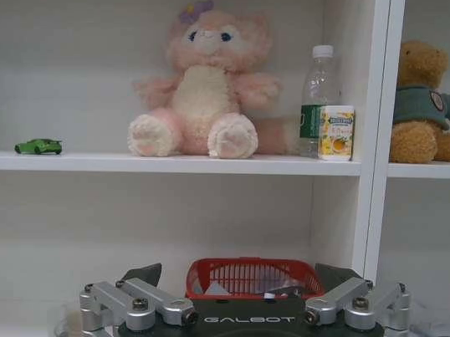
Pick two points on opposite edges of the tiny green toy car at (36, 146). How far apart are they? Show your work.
True size ≈ 7.5 cm
Endpoints: (15, 146), (61, 146)
Size in the image = 61 − 15 = 46 px
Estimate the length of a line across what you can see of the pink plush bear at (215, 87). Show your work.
True size ≈ 21.3 cm
Endpoints: (155, 79), (277, 96)
Size in the image = √((277 − 155)² + (96 − 79)²) = 123 px
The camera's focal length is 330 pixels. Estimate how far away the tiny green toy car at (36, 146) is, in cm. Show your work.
Distance = focal length × true size ÷ size in the image = 330 × 7.5 ÷ 46 = 53.8 cm
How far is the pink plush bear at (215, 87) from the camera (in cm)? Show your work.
Distance = focal length × true size ÷ size in the image = 330 × 21.3 ÷ 123 = 57.1 cm
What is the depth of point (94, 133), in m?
0.690
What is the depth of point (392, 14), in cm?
42.3
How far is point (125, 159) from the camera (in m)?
0.458
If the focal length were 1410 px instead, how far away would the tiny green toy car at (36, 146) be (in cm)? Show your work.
Distance = focal length × true size ÷ size in the image = 1410 × 7.5 ÷ 46 = 229.9 cm
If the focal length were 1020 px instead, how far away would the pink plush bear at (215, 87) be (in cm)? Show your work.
Distance = focal length × true size ÷ size in the image = 1020 × 21.3 ÷ 123 = 176.6 cm
